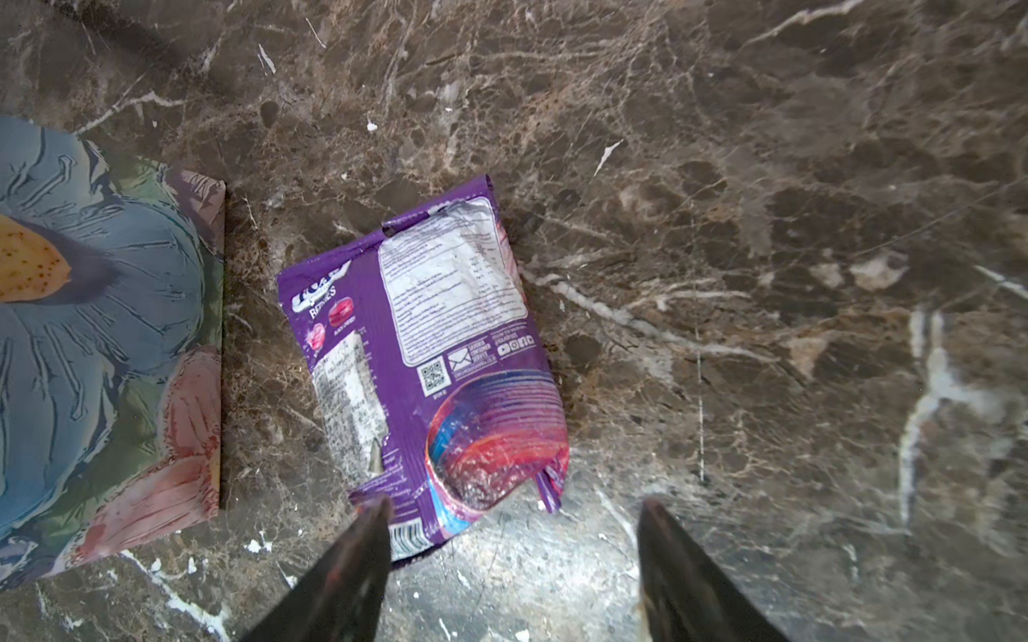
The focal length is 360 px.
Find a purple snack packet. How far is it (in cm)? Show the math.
Pixel: (408, 313)
Edges: (381, 229), (474, 521)
Apparent size = sqrt((474 - 381)^2 + (521 - 229)^2) = 306 px
Real size ≈ 12.1 cm
Distance from the camera = focal length * real size / apparent size = 360 * 12.1 / 306 = 14.2 cm
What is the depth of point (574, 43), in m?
0.170
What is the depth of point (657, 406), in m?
0.153
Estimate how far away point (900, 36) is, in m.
0.131
